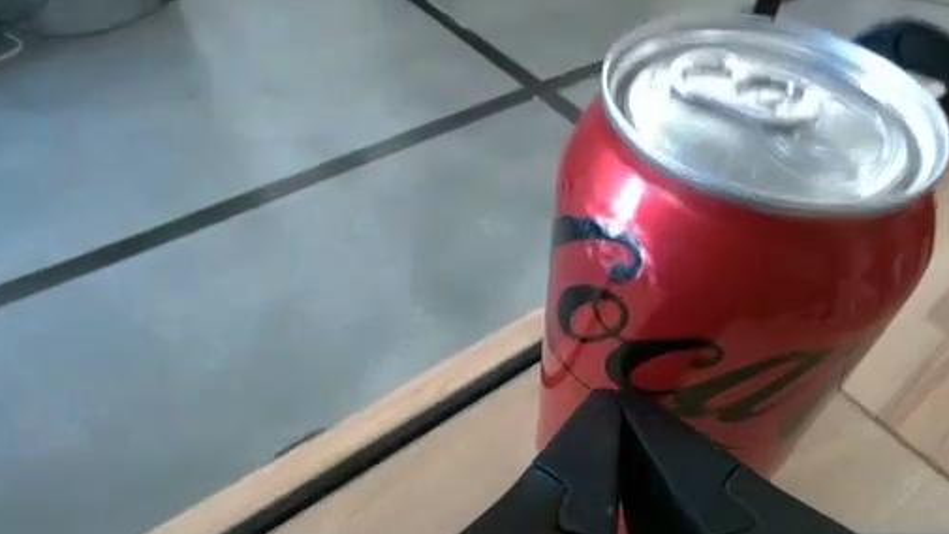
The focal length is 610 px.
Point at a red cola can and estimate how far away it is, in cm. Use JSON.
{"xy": [762, 143], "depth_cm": 9.3}
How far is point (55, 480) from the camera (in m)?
1.081
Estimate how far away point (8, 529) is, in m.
1.022
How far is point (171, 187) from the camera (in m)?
1.600
